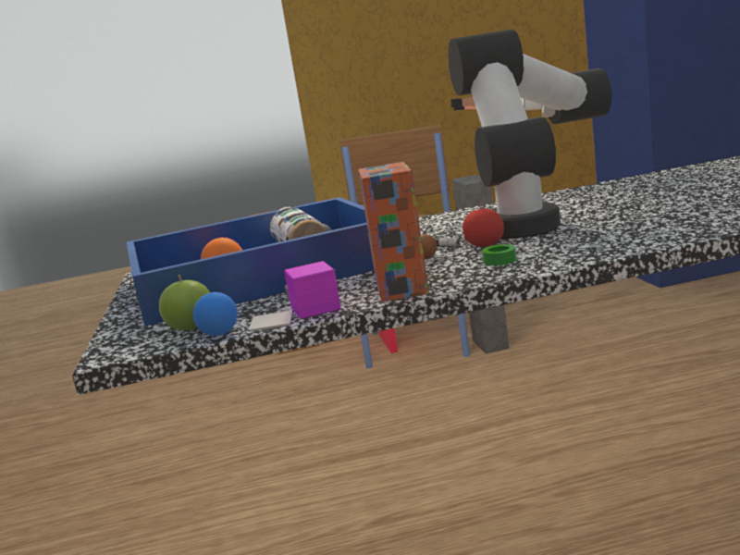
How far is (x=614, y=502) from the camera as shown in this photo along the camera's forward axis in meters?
1.860

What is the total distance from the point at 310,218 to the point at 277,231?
0.081 m

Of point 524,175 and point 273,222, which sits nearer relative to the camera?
point 524,175

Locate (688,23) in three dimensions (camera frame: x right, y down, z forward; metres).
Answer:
(1.283, -1.022, 3.036)

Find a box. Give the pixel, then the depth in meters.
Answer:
(394, 230), 0.991 meters

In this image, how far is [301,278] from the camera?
984 mm

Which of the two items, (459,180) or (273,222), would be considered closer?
(273,222)

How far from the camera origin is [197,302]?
97.1 centimetres

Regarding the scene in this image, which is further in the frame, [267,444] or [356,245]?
[267,444]

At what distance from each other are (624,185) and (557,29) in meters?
3.181

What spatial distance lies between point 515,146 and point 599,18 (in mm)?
2467

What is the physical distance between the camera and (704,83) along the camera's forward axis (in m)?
3.110

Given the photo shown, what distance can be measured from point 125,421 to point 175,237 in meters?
1.677

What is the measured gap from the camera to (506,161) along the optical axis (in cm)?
120.6

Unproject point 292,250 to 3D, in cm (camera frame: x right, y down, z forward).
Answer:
(-11.5, -4.1, 112.7)

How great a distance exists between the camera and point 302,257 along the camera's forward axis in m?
1.134

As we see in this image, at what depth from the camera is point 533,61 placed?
4.528 ft

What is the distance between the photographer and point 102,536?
6.809 ft
